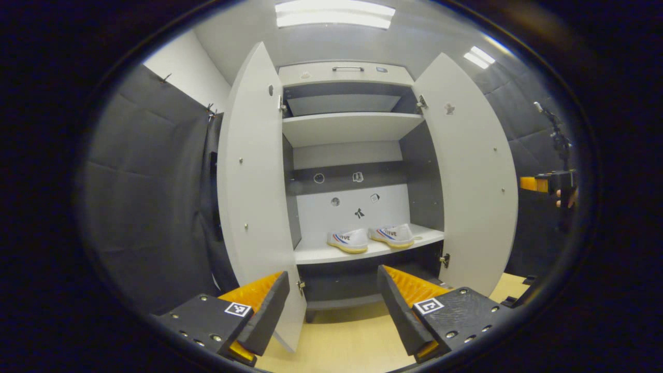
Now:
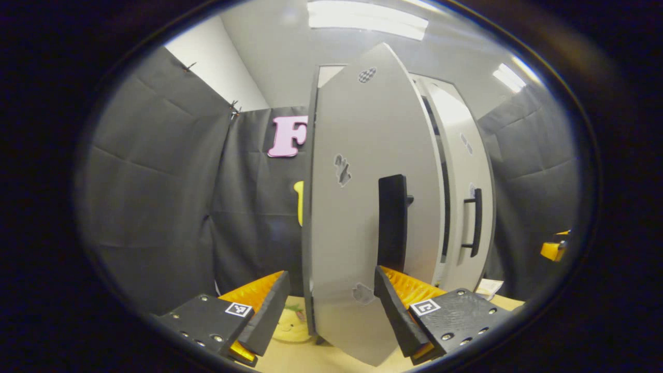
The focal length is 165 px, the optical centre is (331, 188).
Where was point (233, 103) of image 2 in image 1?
[209, 106]
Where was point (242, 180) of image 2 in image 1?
hidden
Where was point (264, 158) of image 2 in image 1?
hidden
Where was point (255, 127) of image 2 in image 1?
hidden
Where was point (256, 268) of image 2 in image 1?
hidden
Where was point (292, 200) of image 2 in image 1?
hidden
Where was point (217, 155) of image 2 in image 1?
[199, 155]
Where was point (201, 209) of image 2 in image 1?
[191, 206]
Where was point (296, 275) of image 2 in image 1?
hidden
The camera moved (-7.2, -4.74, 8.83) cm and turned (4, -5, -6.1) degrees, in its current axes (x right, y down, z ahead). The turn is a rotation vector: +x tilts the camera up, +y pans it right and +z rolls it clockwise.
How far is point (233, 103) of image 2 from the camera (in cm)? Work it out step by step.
Same point in image 1: (209, 106)
Lens distortion: too large to triangulate
Estimated depth ≈ 103.1 cm
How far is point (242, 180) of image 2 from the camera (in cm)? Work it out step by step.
Same point in image 1: hidden, so can't triangulate
Estimated depth ≈ 96.8 cm
